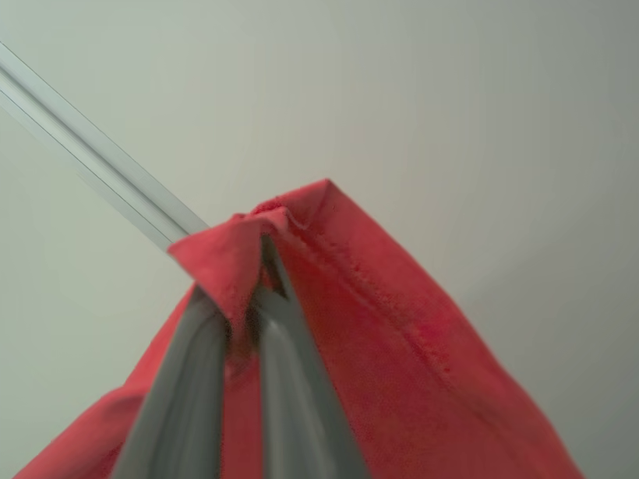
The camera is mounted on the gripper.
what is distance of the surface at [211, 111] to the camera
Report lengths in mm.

379

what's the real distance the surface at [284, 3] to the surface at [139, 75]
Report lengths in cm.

17.3

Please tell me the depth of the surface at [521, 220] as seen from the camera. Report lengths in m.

0.371

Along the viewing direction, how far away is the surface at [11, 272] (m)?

0.513

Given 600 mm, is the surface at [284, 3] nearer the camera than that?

yes

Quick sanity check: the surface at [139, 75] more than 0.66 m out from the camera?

no

